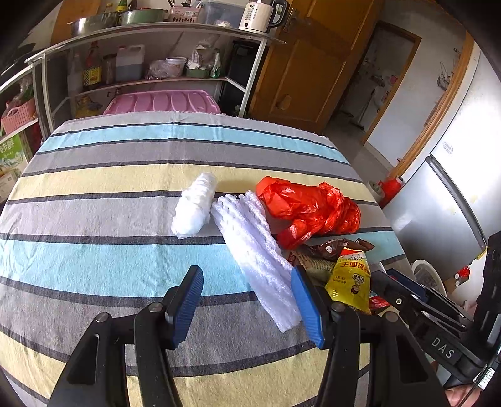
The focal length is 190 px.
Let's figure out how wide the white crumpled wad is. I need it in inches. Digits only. 1.1
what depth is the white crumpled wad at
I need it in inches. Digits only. 5.7
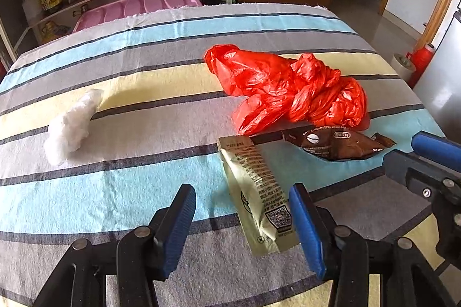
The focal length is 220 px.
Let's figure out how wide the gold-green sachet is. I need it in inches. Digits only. 1.1
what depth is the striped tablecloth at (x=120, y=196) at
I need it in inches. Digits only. 4.9
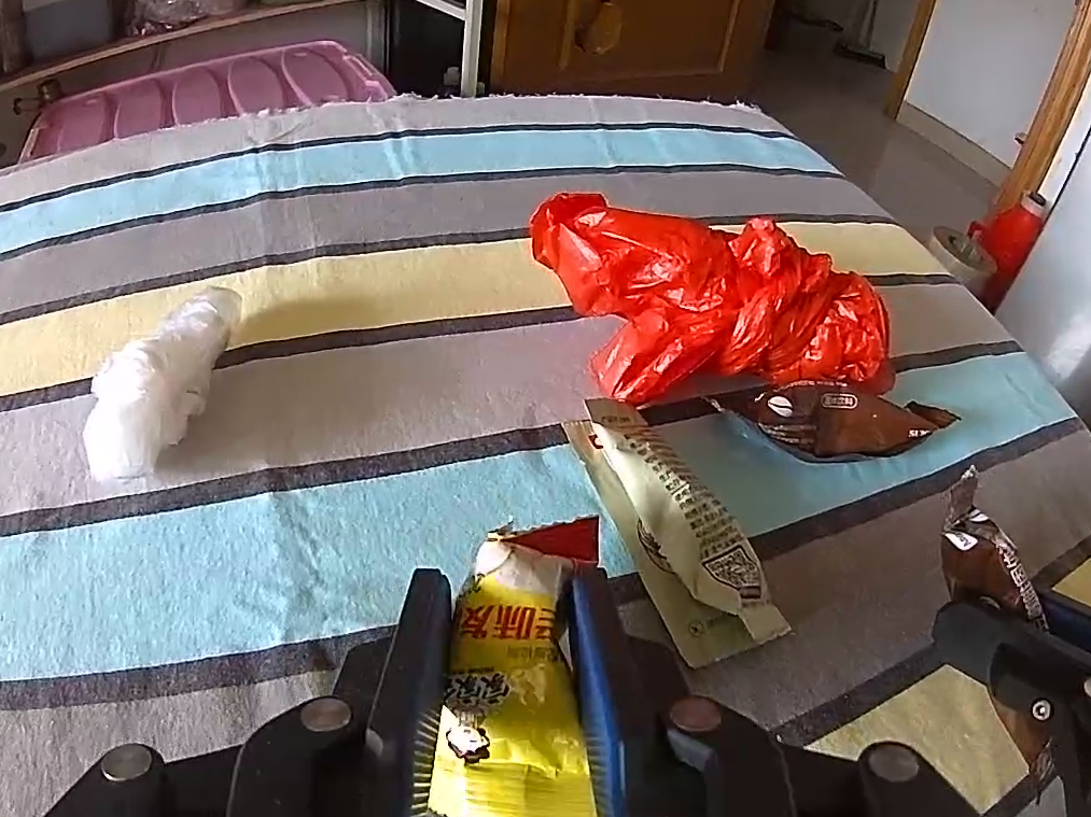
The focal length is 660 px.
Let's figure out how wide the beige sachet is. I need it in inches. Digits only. 1.1
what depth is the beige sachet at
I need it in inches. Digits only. 6.3
